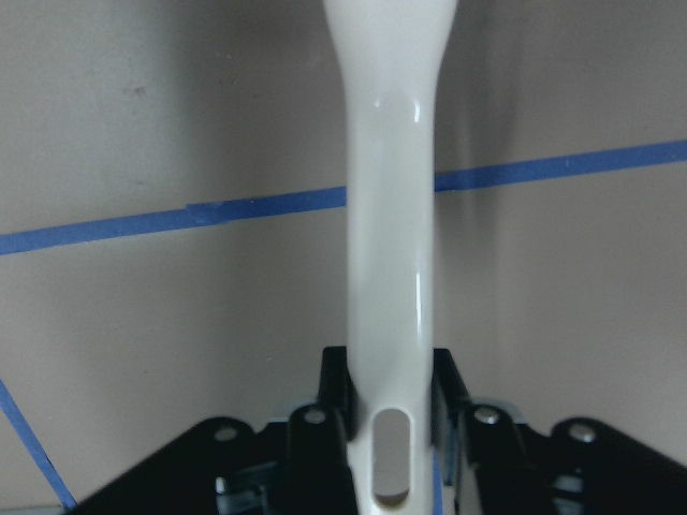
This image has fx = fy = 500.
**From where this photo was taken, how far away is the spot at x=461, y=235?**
Roughly 24.2 cm from the viewpoint.

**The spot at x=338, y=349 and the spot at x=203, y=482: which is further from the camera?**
The spot at x=338, y=349, it's more distant.

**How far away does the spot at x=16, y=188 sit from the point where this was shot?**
22.7 cm.

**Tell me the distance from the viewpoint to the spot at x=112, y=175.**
About 22.5 cm from the camera.

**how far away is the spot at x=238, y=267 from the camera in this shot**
24.8 cm or so.

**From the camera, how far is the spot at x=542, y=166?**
Close to 22.6 cm.

